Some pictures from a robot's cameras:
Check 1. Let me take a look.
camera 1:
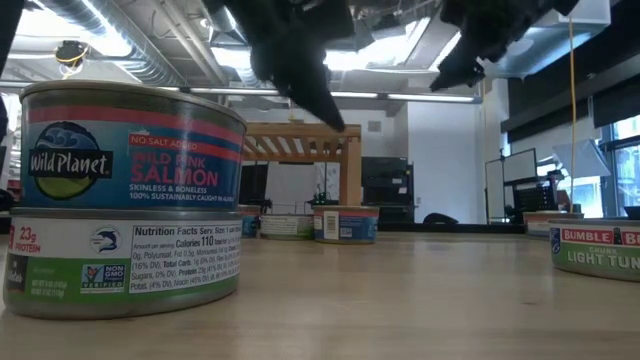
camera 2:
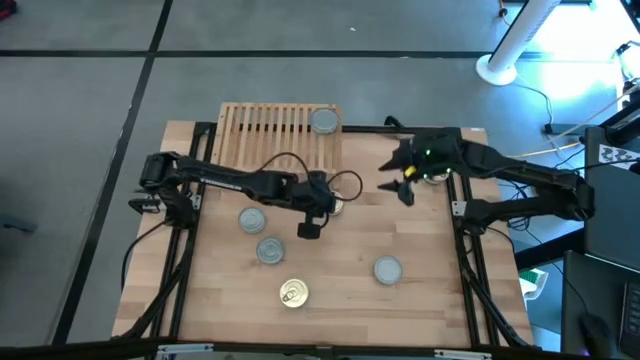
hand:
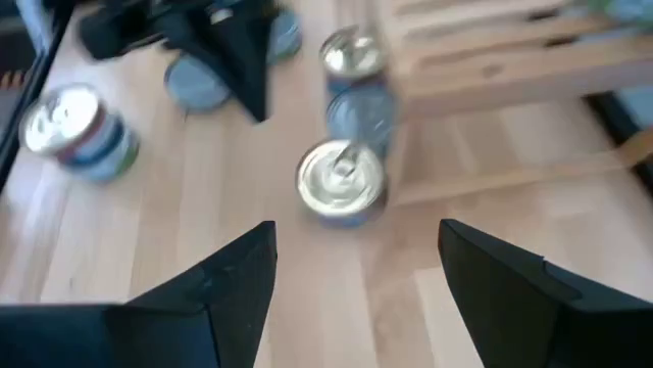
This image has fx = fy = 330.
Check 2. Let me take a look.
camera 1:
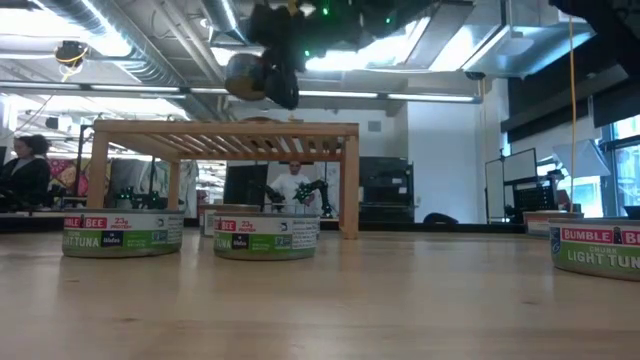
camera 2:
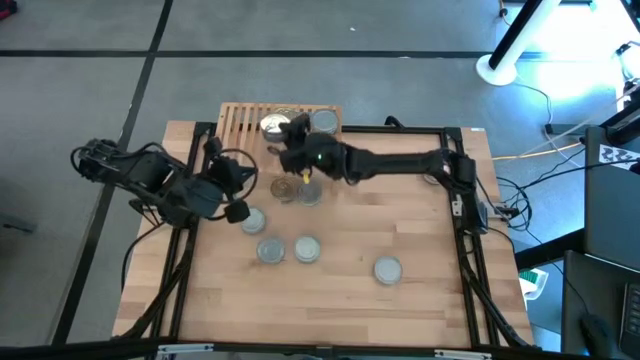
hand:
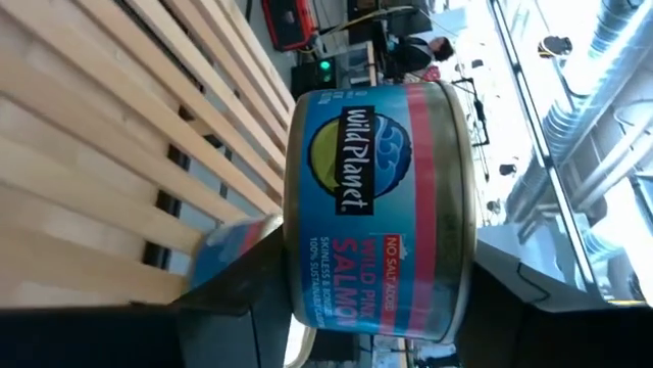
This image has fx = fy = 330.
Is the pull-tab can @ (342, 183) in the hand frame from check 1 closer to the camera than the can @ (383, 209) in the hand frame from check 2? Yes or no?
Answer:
no
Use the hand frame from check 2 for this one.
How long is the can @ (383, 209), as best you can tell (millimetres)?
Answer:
68
